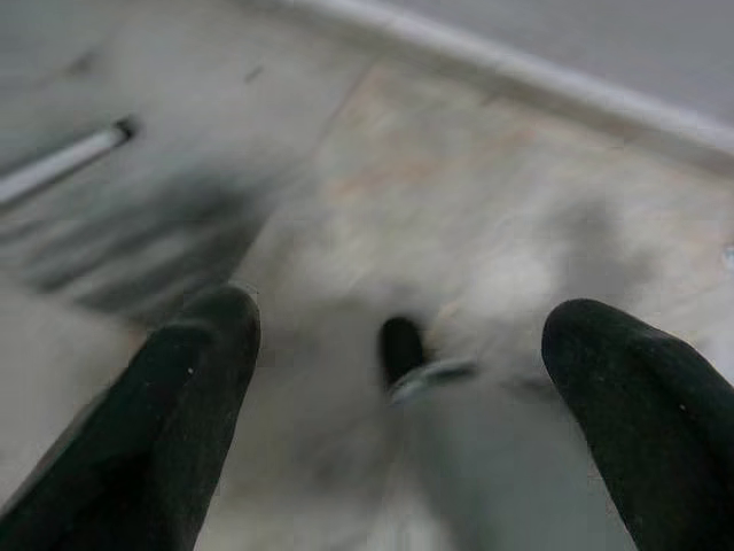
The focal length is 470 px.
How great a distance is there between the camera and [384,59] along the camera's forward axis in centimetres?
68.0

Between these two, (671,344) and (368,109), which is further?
(368,109)

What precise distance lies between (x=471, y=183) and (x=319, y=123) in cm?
24.1

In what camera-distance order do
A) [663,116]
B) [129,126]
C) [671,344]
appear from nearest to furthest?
[671,344] → [663,116] → [129,126]

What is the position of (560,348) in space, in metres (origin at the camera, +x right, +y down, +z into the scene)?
(0.038, 0.015, 0.096)

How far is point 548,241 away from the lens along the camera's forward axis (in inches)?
25.97

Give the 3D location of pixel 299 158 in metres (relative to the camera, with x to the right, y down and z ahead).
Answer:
(-0.107, -0.173, 0.689)

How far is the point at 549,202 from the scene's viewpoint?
0.663 meters

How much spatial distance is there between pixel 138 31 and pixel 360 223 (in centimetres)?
57.2

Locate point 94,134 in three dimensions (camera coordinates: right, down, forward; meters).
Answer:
(-0.482, -0.246, 0.803)

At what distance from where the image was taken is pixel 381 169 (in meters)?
0.674

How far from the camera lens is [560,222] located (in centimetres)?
66.1

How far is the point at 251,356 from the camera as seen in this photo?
9.8 centimetres

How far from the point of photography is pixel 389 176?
67.3cm

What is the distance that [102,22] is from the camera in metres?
0.846

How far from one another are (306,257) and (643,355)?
0.615 metres

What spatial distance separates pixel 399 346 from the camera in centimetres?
63.9

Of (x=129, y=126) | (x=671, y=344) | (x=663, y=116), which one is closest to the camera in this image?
(x=671, y=344)

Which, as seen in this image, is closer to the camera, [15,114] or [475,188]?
[475,188]

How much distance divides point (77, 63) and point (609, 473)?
3.423 ft

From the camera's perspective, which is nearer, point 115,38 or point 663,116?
point 663,116

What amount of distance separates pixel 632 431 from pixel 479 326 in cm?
59.1

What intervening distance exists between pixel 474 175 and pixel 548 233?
0.134m
